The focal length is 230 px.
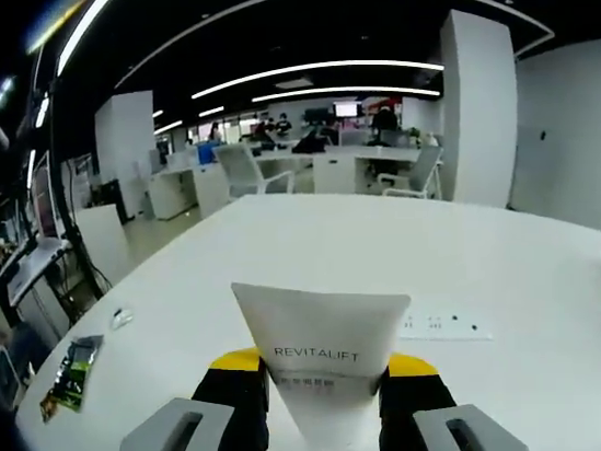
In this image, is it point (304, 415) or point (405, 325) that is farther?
point (405, 325)

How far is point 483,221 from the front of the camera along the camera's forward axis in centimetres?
53.6

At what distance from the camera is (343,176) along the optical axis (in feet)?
6.711

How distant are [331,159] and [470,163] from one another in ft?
4.770

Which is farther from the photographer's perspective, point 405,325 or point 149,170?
point 149,170

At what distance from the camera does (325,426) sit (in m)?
0.092

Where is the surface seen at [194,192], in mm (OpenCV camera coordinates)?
(-1746, -570, 3504)

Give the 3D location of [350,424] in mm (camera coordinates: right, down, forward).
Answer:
(25, 109, 91)

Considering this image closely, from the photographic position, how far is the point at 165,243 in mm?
2359

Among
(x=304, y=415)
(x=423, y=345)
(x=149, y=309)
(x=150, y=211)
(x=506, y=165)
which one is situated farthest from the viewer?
(x=150, y=211)

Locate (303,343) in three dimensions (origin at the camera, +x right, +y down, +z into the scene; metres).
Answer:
(0.000, 0.041, 0.074)

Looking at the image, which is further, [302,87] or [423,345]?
[302,87]

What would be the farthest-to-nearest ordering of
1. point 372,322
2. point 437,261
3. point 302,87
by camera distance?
point 302,87, point 437,261, point 372,322

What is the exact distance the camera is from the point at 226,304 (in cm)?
34.2

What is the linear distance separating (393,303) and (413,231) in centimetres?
51.3

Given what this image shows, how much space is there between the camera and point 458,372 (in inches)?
6.96

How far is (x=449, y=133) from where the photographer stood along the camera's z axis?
209.1 centimetres

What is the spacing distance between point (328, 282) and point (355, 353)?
30.7 centimetres

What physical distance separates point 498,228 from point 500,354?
475 mm

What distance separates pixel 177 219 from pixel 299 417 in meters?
3.505

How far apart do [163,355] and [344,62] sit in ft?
16.097

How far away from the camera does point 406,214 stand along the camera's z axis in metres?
0.625

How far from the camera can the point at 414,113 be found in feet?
15.011
